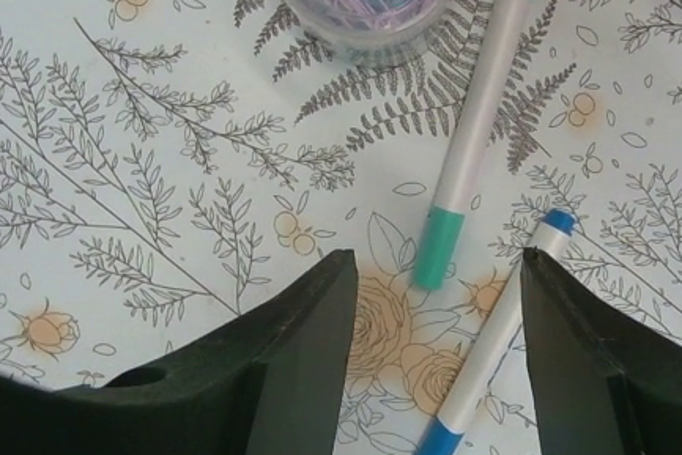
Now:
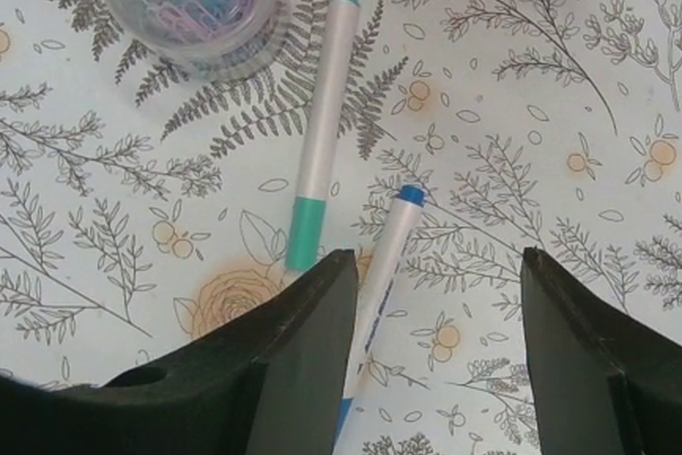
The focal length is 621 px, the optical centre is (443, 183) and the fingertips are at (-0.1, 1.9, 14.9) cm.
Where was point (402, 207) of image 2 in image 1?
[548, 232]
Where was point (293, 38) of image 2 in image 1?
[452, 27]
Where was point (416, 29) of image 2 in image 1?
[590, 33]
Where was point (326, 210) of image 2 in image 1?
[464, 224]
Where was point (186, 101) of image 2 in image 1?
[327, 83]
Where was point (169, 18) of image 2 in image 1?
out of view
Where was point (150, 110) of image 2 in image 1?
[287, 89]
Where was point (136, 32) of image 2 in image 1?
[288, 2]
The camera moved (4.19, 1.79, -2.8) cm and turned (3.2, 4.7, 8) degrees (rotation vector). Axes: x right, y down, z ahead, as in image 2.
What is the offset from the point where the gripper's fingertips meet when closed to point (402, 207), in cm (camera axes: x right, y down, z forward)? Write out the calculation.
In image 1: (548, 232)
Lens distortion: small
Corrected for the turn = (548, 232) rotated by (-3.2, -4.7, -8) degrees = (505, 255)
Parallax in x = 505 − 402 = 103 px
Pixels from centre = 505 − 443 = 62 px
Depth = (focal length × move right − pixels from centre × move ahead) / parallax = (621 × 4.19 − 62 × (-2.8)) / 103 = (2601.99 − (-173.6)) / 103 = 2775.59 / 103 = 26.9 cm
Right of the camera = (x − centre x) × depth / focal length = (402 − 443) × 26.9 / 621 = -1.8 cm
Down from the camera = (y − centre y) × depth / focal length = (207 − 183) × 26.9 / 621 = 1.0 cm
Offset = (right, down, depth) − fingertips = (-1.8, 1.0, 26.9) − (-0.1, 1.9, 14.9) = (-1.7, -0.9, 12.0) cm
Between the fingers? no
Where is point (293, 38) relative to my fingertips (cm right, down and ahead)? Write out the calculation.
In image 1: (452, 27)
Lens distortion: small
Corrected for the turn = (452, 27) rotated by (-3.2, -4.7, -8) degrees = (382, 67)
Parallax in x = 382 − 293 = 89 px
Pixels from centre = 382 − 443 = -61 px
Depth = (focal length × move right − pixels from centre × move ahead) / parallax = (621 × 4.19 − (-61) × (-2.8)) / 89 = (2601.99 − 170.8) / 89 = 2431.19 / 89 = 27.3 cm
Right of the camera = (x − centre x) × depth / focal length = (293 − 443) × 27.3 / 621 = -6.6 cm
Down from the camera = (y − centre y) × depth / focal length = (38 − 183) × 27.3 / 621 = -6.4 cm
Offset = (right, down, depth) − fingertips = (-6.6, -6.4, 27.3) − (-0.1, 1.9, 14.9) = (-6.5, -8.3, 12.4) cm
Between the fingers? no
